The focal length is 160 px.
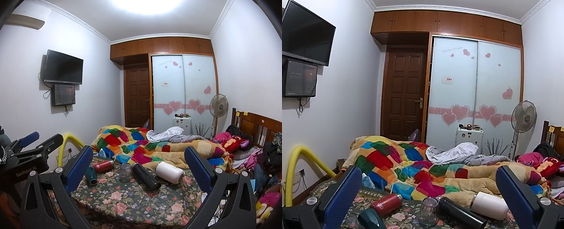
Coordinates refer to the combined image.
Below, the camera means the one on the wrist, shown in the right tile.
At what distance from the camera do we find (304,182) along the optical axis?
1096 millimetres

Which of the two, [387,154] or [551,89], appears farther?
[551,89]

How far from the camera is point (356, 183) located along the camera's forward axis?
0.097m

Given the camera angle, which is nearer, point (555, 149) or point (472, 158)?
point (472, 158)

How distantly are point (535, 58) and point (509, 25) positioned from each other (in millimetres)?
803

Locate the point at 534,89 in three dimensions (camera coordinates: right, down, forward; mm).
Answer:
(1533, -366, 1803)

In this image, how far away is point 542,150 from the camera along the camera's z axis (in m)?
1.221

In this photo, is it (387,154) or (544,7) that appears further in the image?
(544,7)

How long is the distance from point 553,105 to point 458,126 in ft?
4.501

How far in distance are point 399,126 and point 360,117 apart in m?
0.867

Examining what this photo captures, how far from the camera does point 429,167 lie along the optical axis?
1047 mm

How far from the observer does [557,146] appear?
1.165 metres

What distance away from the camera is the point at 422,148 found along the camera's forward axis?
1.314 metres

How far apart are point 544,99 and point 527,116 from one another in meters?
0.321

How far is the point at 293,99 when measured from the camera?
0.991 m

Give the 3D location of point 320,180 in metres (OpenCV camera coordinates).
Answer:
(-1.098, 0.684, 1.336)

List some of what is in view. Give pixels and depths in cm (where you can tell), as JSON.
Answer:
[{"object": "dark green cup", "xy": [372, 222], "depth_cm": 36.7}, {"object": "clear glass cup", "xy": [429, 212]}, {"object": "white flask", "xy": [489, 205], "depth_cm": 44.6}, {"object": "black flask", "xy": [461, 214], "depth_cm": 42.4}, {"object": "patchwork quilt", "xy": [418, 170]}, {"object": "red flask", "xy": [386, 204], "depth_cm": 47.2}]

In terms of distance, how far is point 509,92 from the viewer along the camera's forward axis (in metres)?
2.204
